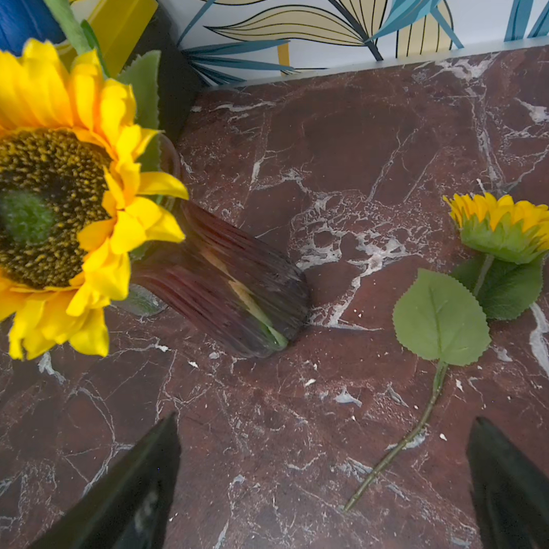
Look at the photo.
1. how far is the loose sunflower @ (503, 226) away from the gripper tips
Approx. 24.1 cm.
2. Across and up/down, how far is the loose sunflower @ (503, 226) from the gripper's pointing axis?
Right by 14.6 cm, down by 2.7 cm.
